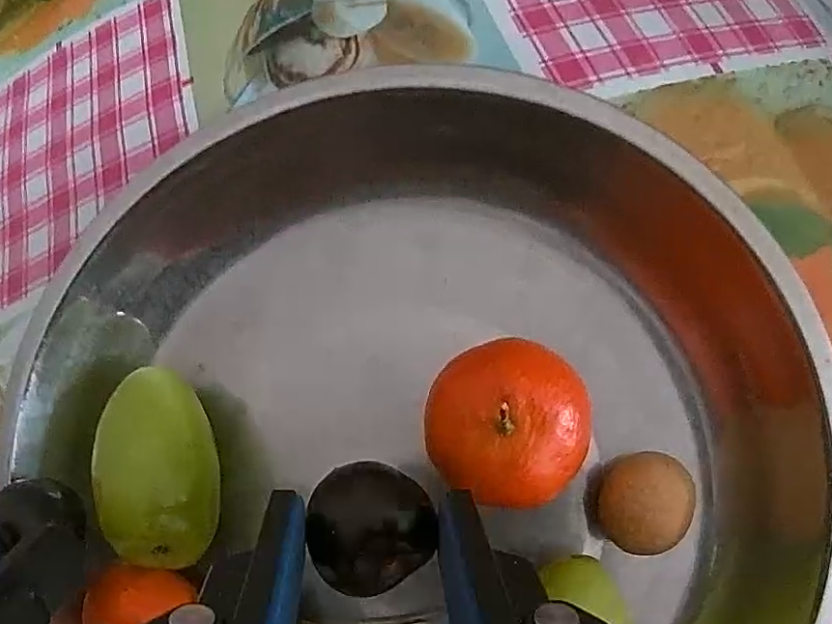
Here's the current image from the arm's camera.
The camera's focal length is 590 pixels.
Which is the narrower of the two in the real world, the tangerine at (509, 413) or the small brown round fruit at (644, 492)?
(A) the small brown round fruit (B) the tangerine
A
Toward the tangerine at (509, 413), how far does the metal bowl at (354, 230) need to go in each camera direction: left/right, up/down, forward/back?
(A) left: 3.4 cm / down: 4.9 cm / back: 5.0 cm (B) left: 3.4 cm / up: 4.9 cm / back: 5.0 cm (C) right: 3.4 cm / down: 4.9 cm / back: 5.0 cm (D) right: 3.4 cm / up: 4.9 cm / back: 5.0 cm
C
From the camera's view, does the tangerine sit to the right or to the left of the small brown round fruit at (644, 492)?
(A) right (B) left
B
